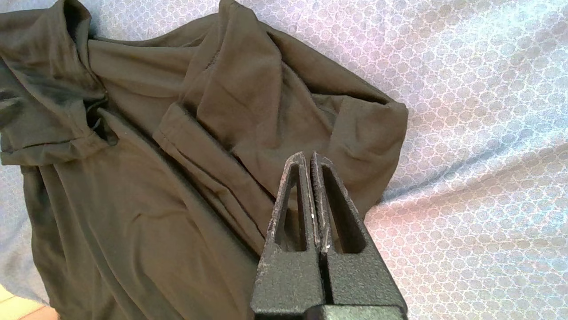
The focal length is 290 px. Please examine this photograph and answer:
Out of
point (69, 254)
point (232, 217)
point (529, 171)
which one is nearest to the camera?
point (529, 171)

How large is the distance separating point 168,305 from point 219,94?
0.719 ft

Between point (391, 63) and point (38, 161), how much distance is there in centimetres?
36.5

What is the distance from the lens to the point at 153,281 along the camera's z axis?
293mm

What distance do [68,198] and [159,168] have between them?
0.14 meters

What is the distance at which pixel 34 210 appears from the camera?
0.35 metres

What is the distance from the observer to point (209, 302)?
269mm

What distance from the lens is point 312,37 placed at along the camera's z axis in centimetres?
21.3

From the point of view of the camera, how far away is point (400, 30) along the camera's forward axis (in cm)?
18.8

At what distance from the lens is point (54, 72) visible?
0.30 m

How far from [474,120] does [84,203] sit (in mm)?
381

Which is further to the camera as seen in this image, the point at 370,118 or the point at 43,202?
the point at 43,202

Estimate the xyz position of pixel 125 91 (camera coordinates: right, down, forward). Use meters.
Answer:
(-0.160, -0.069, 0.283)

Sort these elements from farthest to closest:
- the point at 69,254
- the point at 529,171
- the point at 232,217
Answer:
the point at 69,254, the point at 232,217, the point at 529,171

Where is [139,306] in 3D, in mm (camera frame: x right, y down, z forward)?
(-154, 152, 297)

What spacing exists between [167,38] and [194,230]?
6.94 inches

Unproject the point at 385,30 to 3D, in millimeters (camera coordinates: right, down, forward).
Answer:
(67, -88, 192)

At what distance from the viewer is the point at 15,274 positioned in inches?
16.79

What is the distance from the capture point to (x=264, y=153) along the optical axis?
22.3 centimetres

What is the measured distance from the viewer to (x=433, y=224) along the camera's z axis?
198mm

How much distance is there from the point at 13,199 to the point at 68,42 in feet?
0.85

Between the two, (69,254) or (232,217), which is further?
(69,254)
